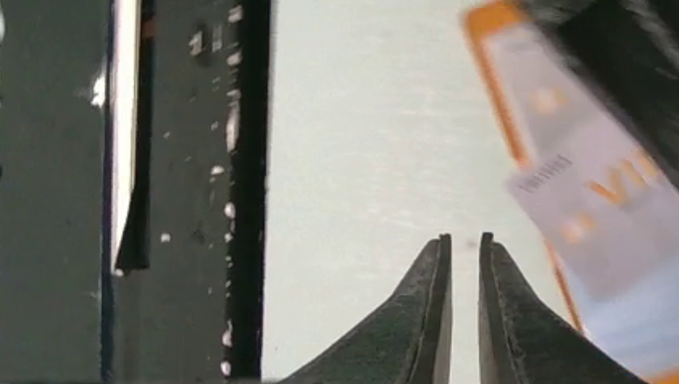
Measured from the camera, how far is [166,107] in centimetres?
31.1

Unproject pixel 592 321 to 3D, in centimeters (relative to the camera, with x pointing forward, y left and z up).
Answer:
(23.3, -8.8, -4.6)

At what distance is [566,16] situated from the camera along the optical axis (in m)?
0.166

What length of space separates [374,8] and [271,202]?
0.089 metres

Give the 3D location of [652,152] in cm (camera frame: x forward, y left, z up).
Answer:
(19.1, -9.1, 1.1)

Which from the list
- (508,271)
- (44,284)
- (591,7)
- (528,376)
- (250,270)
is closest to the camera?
(528,376)

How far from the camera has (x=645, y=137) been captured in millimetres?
187

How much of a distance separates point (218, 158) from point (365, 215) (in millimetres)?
68

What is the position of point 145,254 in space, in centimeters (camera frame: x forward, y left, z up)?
(32.0, 8.1, -2.6)

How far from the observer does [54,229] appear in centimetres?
33.4

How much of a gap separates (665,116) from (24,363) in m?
0.299

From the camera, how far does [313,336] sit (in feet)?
0.963

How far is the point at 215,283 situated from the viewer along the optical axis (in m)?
0.308

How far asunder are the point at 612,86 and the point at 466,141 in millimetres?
88

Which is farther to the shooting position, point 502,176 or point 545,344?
point 502,176

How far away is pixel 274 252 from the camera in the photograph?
0.298m

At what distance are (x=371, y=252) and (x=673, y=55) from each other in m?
0.145

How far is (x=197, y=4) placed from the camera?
0.303 m

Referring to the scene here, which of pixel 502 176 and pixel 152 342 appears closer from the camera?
pixel 502 176

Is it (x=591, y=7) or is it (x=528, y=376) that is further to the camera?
(x=591, y=7)

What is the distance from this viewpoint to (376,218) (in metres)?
0.279

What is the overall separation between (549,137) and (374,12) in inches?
3.40

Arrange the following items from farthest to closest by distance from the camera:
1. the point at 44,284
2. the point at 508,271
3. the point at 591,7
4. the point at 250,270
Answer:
the point at 44,284 → the point at 250,270 → the point at 591,7 → the point at 508,271
